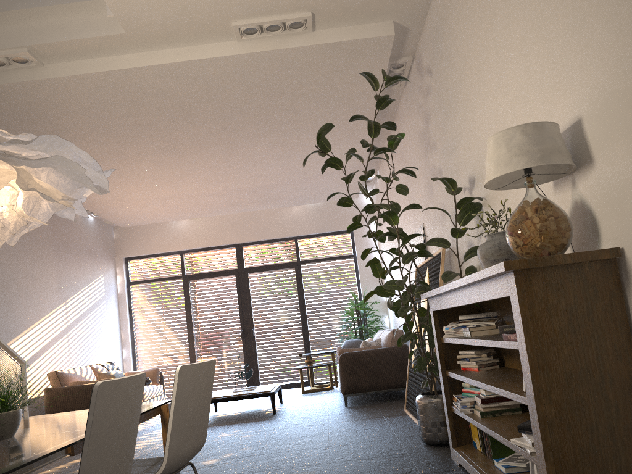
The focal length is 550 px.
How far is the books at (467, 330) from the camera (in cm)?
364.1
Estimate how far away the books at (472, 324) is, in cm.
368.9
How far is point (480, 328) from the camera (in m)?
3.450
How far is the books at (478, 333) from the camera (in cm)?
344.9
